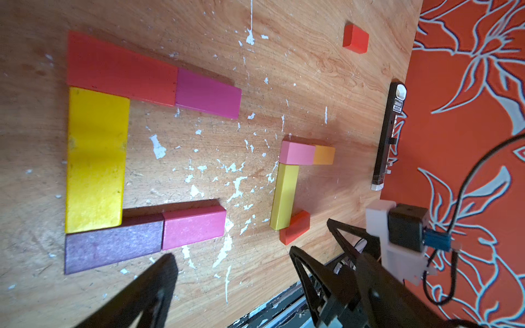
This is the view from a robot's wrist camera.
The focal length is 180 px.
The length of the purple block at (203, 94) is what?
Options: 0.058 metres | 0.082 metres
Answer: 0.058 metres
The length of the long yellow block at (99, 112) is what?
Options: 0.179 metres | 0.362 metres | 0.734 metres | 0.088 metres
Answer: 0.088 metres
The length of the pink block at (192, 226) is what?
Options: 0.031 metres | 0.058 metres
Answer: 0.058 metres
